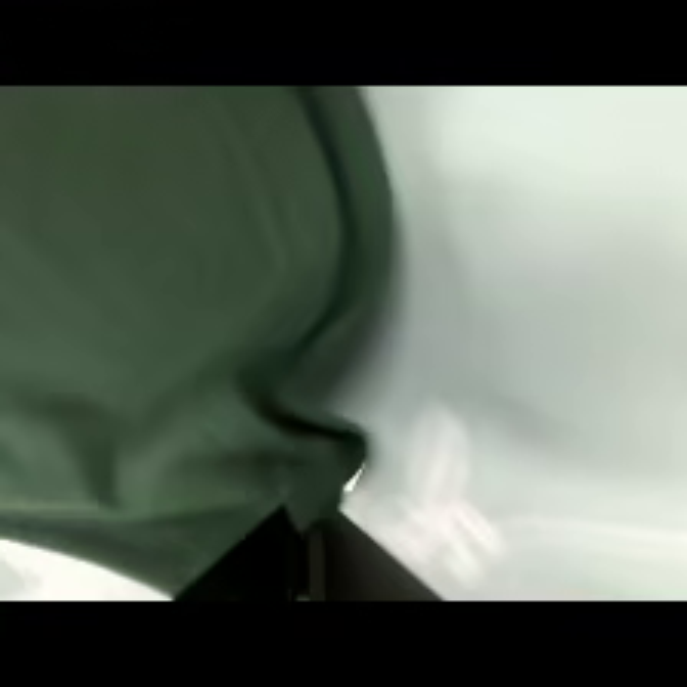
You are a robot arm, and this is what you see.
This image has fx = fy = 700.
From the camera, how far is the spot at column 427, row 397? In cm, please. A rough figure will do. Don't use digits.
Answer:
sixteen centimetres
From this vantage point, how far off is the spot at column 593, row 283? In cm, please. A rough figure will do. Don't use digits.
Answer:
thirteen centimetres
Tell me whether the spot at column 323, row 253 is closer to the camera than the spot at column 568, row 185. Return a boolean.
Answer:
false
Q: distance between the spot at column 568, row 185 and the spot at column 593, row 283? In cm, please. A rough figure will do. Don't use digits.
Answer:
two centimetres
